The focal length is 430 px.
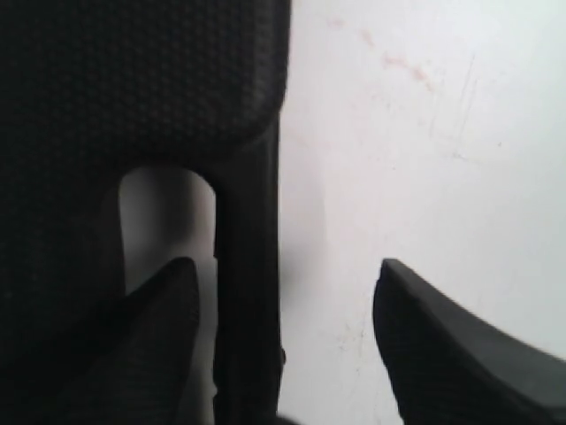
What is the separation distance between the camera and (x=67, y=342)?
0.243ft

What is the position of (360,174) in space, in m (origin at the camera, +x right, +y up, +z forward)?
(0.027, 0.006, 0.146)

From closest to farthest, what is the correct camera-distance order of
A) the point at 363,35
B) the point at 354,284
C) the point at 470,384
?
the point at 470,384 → the point at 363,35 → the point at 354,284

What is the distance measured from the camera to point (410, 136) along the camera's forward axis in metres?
0.146

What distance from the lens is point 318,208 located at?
0.481ft

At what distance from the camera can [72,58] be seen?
73 millimetres

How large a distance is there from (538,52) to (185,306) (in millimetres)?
138

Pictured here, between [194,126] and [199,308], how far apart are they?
0.071m

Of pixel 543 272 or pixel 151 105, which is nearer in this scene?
pixel 151 105

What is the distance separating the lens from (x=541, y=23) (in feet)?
0.471

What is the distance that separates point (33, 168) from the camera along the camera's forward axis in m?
0.077

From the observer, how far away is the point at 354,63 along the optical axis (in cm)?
13.6

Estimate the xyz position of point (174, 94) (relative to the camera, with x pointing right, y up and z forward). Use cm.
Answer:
(-1.9, 1.7, 7.7)

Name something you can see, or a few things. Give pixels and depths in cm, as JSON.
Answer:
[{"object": "case", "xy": [142, 88], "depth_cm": 7.6}]

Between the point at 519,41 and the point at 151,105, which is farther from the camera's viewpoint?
the point at 519,41

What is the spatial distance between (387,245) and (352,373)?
0.052m

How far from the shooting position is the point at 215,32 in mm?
76

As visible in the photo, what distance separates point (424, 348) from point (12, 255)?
0.080m
